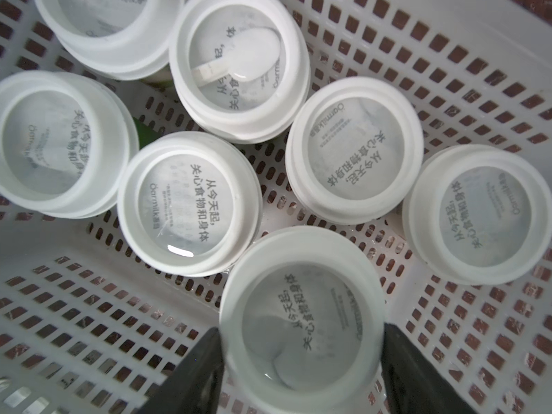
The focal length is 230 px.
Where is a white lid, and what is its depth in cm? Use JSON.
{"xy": [355, 138], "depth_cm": 12.2}
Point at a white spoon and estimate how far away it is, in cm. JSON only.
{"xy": [252, 50], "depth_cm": 11.9}
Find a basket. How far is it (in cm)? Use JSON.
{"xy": [90, 324], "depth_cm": 15.4}
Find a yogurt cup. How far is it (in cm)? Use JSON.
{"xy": [479, 214], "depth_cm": 12.0}
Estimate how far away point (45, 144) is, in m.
0.123
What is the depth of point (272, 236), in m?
0.097
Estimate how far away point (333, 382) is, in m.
0.091
